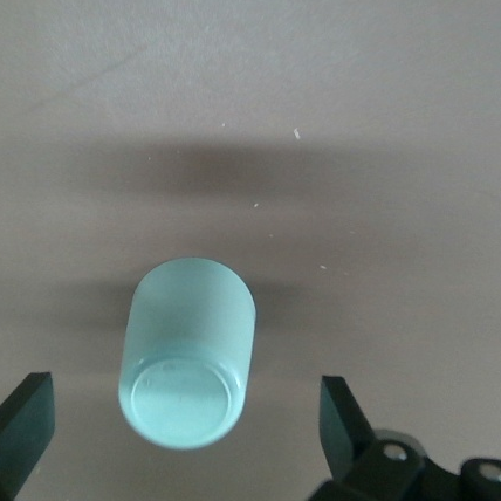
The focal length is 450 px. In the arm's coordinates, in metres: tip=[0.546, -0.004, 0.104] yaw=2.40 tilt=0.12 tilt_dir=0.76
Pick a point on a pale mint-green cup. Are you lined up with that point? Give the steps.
Pale mint-green cup: pixel (186, 368)
Spot straight below the gripper: (196, 340)
Offset right in the image ≈ -0.004 m
Offset up in the image ≈ -0.008 m
Image right, in the arm's axes = (cos(yaw), sin(yaw)) = (cos(2.40), sin(2.40)) = (-0.737, 0.675)
Image up, in the arm's axes = (-sin(yaw), cos(yaw)) = (-0.675, -0.737)
Move = offset right × image right + offset up × image up = -0.004 × (-0.737, 0.675) + (-0.008) × (-0.675, -0.737) = (0.008, 0.003) m
Goal = tip + move = (0.546, -0.004) + (0.008, 0.003) = (0.554, -0.001) m
Distance to move = √(0.008² + 0.003²) = 0.009 m
Lined up (within 0.02 m)? 0.009 < 0.02, so yes
